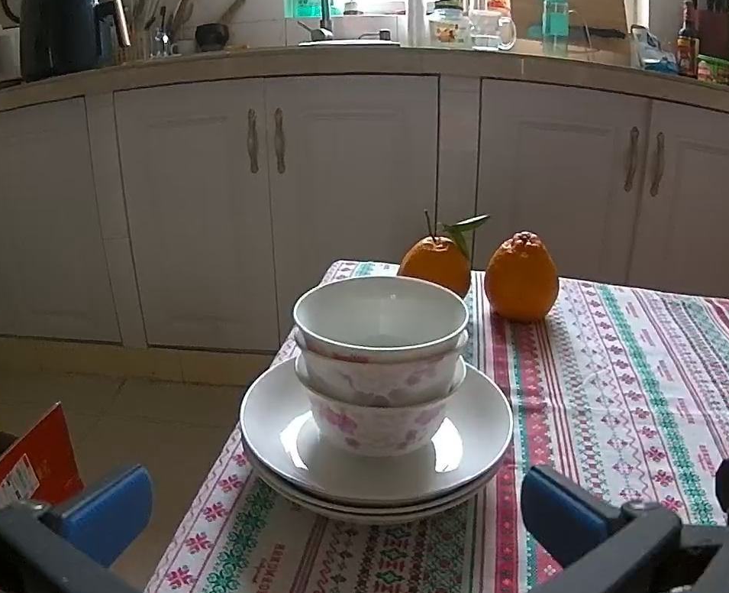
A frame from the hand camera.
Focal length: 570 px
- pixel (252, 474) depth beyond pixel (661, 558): 11 in
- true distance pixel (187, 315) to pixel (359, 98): 27 in
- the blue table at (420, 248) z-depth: no blue table in this image
